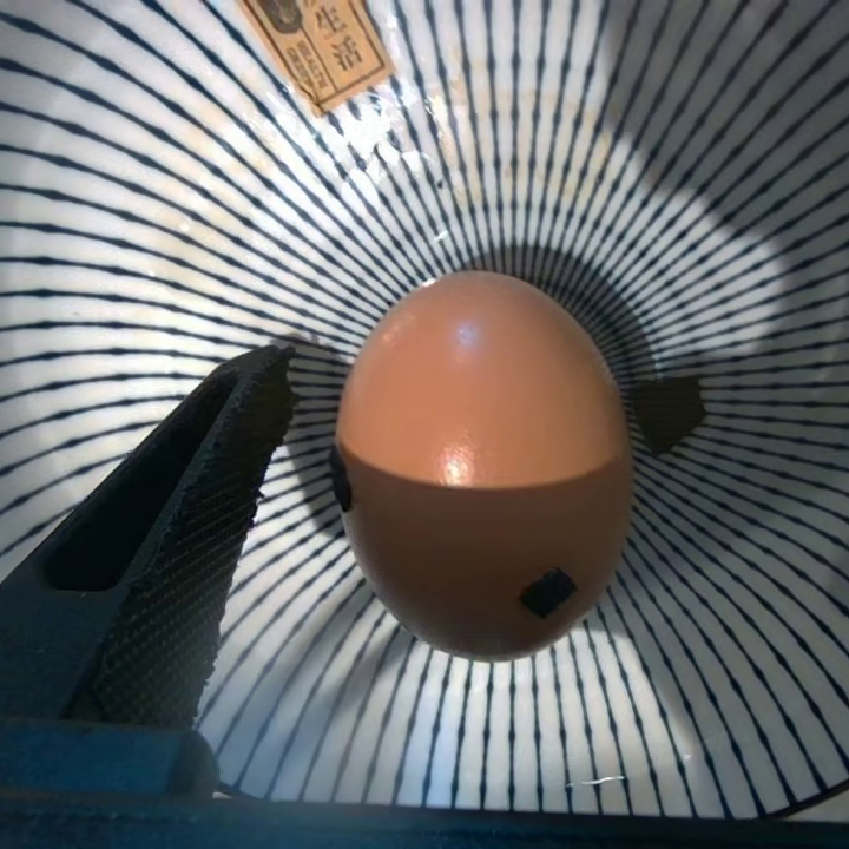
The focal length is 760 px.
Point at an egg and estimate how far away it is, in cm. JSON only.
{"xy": [481, 461], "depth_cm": 9.7}
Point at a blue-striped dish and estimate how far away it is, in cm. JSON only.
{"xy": [816, 190], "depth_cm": 11.8}
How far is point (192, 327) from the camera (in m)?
0.13
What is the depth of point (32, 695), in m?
0.07
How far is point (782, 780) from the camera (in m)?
0.14
